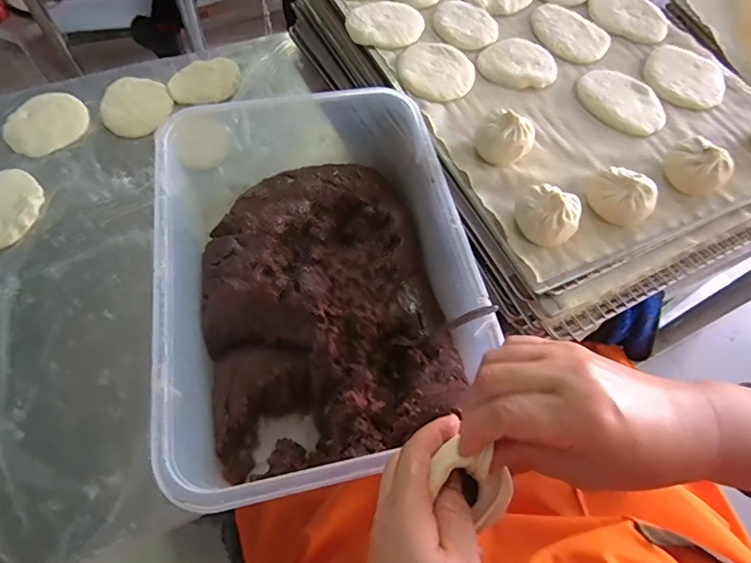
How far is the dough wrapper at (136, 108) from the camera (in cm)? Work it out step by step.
Edges: (99, 108), (174, 108)
Physical span ≈ 10.2 cm
Span in the image = 174 - 99 = 75 px
Focal length ≈ 480 px
Distance from the camera = focal length * physical span / span in the image = 480 * 10.2 / 75 = 65.3 cm
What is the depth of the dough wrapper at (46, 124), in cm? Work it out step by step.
Edges: (3, 125), (89, 124)
Physical span ≈ 11.3 cm
Span in the image = sqrt((89 - 3)^2 + (125 - 124)^2) = 86 px
Distance from the camera = focal length * physical span / span in the image = 480 * 11.3 / 86 = 63.1 cm
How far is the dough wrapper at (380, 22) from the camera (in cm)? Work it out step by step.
Edges: (345, 20), (424, 29)
Physical span ≈ 10.1 cm
Span in the image = sqrt((424 - 345)^2 + (29 - 20)^2) = 80 px
Distance from the camera = focal length * physical span / span in the image = 480 * 10.1 / 80 = 60.6 cm
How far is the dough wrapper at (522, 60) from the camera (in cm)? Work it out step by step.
Edges: (477, 56), (558, 72)
Physical span ≈ 10.0 cm
Span in the image = sqrt((558 - 477)^2 + (72 - 56)^2) = 83 px
Distance from the camera = focal length * physical span / span in the image = 480 * 10.0 / 83 = 57.8 cm
